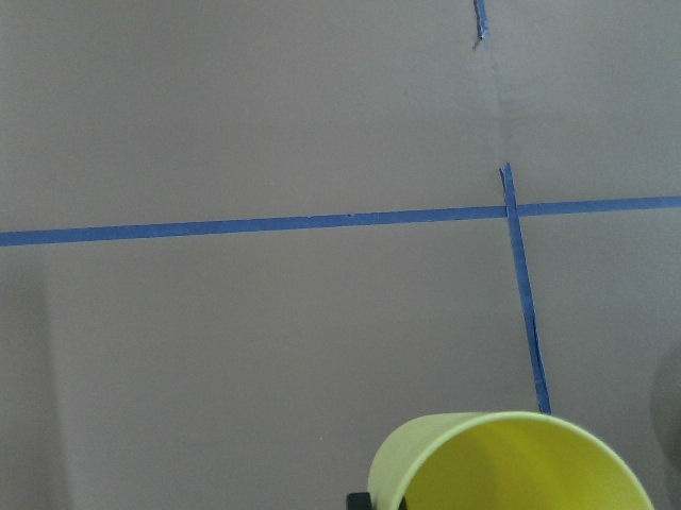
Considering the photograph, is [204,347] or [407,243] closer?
[204,347]

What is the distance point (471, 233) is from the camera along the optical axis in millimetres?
398

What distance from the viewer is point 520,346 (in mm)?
387

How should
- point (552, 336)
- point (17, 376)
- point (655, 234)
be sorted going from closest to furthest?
point (17, 376)
point (552, 336)
point (655, 234)

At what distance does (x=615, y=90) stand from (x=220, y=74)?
346 millimetres

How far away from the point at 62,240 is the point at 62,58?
0.464 ft

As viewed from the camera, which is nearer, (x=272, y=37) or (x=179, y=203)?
(x=179, y=203)

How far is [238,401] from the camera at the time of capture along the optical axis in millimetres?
348

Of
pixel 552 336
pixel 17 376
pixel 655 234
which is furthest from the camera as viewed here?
pixel 655 234

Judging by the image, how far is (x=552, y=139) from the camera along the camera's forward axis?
0.425m

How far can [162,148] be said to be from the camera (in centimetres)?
37.3

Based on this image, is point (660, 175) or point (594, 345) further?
point (660, 175)

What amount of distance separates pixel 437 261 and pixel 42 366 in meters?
0.292

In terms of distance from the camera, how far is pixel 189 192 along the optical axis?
0.370 meters

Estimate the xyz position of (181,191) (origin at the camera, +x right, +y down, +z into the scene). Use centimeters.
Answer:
(-11.9, -4.9, 36.9)

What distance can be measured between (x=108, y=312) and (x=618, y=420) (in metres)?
0.393

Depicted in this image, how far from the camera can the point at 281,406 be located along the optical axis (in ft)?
1.155

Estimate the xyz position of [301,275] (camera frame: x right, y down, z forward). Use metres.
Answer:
(-0.030, 0.013, 0.371)

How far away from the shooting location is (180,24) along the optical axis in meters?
0.393

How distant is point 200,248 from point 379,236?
0.135 metres

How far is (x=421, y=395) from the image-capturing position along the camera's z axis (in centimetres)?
36.8

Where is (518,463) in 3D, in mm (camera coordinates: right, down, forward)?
(72, 84, 201)

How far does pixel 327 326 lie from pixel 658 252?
29.0 centimetres
